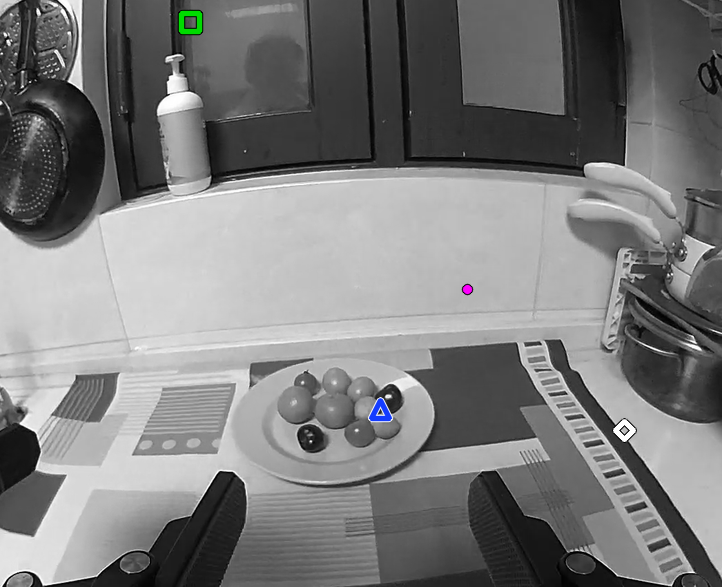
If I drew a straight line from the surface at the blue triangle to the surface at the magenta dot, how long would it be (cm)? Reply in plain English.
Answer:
The direct distance between the surface at the blue triangle and the surface at the magenta dot works out to 20.8 centimetres.
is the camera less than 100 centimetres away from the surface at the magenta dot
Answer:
yes
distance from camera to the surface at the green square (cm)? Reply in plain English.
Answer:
The surface at the green square sits 47.3 centimetres from the camera.
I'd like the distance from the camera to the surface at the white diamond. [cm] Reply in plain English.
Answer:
The surface at the white diamond appears at a camera distance of 40.4 centimetres.
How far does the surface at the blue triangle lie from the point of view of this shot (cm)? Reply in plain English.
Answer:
The camera sees the surface at the blue triangle at a depth of 44.8 centimetres.
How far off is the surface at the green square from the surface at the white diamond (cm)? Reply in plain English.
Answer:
The distance from the surface at the white diamond to the surface at the green square is 76.1 centimetres.
